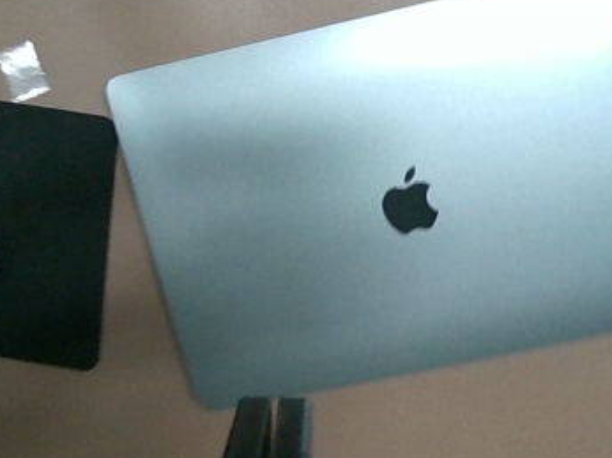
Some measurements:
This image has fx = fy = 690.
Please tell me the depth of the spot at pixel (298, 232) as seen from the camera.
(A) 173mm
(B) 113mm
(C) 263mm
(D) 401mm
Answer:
(D)
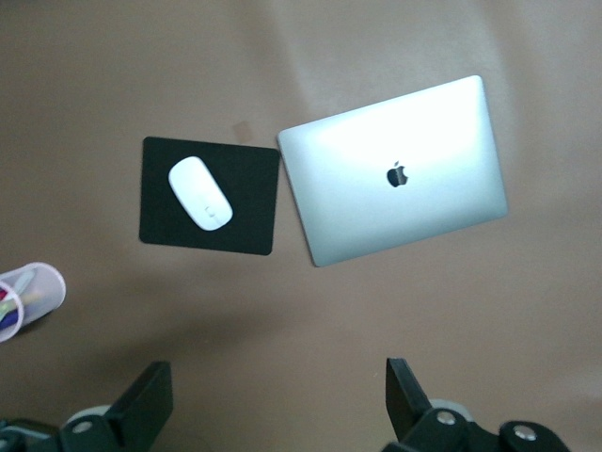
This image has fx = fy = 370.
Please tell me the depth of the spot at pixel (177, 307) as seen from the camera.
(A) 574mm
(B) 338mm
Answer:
(A)
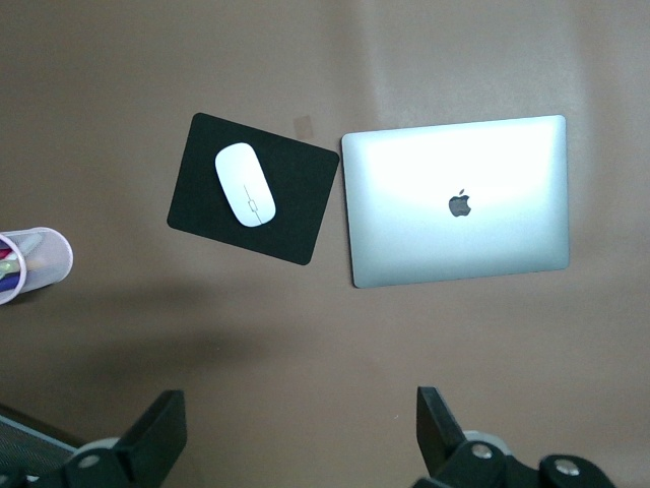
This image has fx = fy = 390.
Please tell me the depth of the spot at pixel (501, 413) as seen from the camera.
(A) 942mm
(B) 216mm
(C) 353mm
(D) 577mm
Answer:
(D)
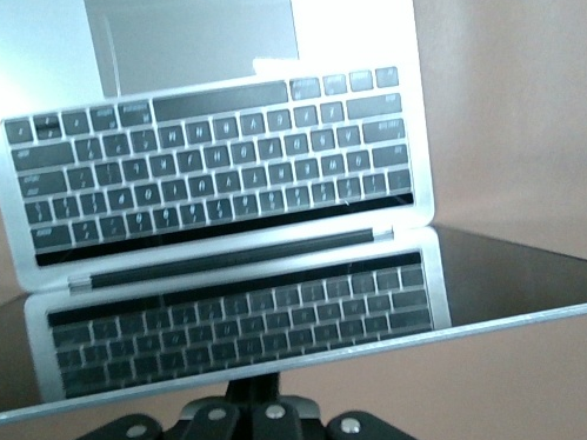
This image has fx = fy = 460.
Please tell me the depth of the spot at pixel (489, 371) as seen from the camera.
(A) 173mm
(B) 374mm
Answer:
(B)
